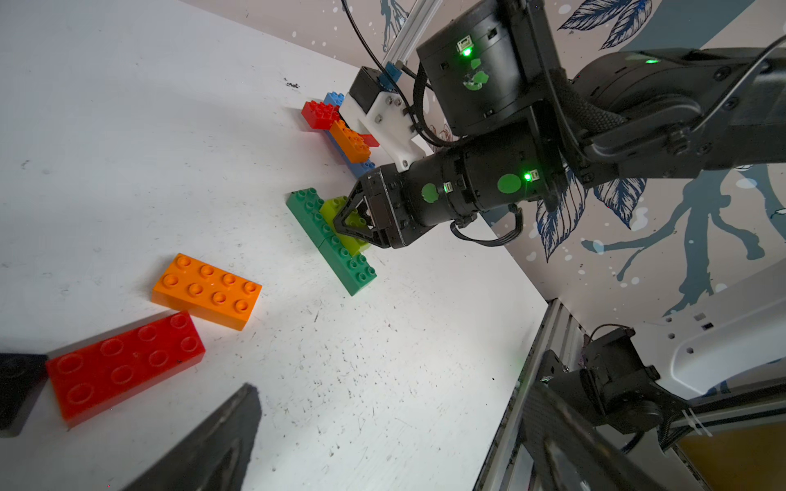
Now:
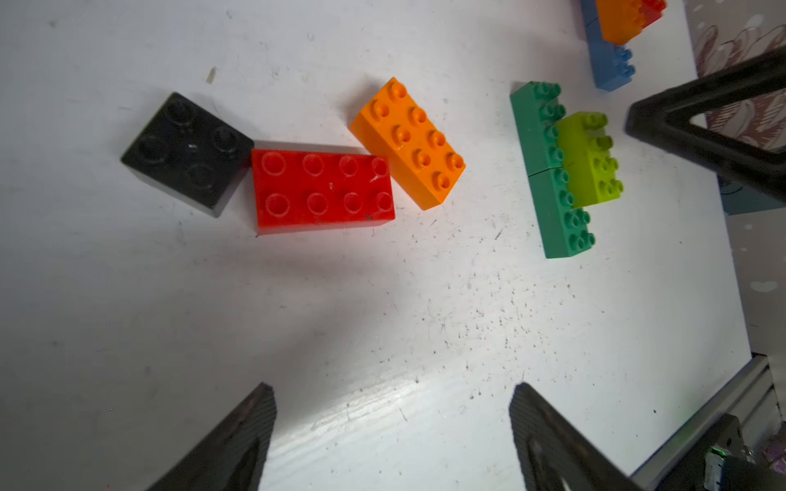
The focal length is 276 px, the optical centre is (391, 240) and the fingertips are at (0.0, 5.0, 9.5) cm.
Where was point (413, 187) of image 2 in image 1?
[223, 319]
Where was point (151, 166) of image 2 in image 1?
out of view
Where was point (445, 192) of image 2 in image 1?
[247, 312]
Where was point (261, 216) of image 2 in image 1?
[65, 410]
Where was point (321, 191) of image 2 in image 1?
[124, 363]
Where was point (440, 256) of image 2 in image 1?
[267, 358]
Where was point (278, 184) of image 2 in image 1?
[78, 377]
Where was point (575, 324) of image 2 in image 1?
[405, 350]
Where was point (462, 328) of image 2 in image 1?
[305, 403]
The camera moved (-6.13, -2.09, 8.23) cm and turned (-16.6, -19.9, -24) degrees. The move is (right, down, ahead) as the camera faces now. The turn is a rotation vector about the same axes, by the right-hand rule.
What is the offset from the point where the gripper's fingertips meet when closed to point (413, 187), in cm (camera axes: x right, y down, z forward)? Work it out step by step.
Same point in image 1: (223, 319)
Lens distortion: small
Corrected for the turn = (223, 319) rotated by (16.6, 19.9, 24) degrees = (335, 188)
Disparity in x = 335 − 413 = -78 px
Pixels from centre = 335 − 391 = -56 px
Depth = (focal length × move right − pixels from centre × move ahead) ÷ disparity = (276 × (-6.13) − (-56) × 8.23) ÷ (-78) = (-1691.88 − (-460.88)) ÷ (-78) = -1231 ÷ (-78) = 15.8 cm
Right of the camera ≈ 1.3 cm
Down from the camera ≈ -2.8 cm
Offset = (right, down, depth) − fingertips = (1.3, -2.8, 15.8) − (0.0, 5.0, 9.5) = (1.3, -7.8, 6.3) cm
Between the fingers? no
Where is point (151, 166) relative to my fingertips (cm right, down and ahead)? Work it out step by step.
Same point in image 1: out of view, so can't triangulate
Depth ≈ 9.7 cm
Right of the camera ≈ -8.5 cm
Down from the camera ≈ -2.4 cm
Offset = (right, down, depth) − fingertips = (-8.5, -2.4, 9.7) − (0.0, 5.0, 9.5) = (-8.5, -7.4, 0.2) cm
Between the fingers? no
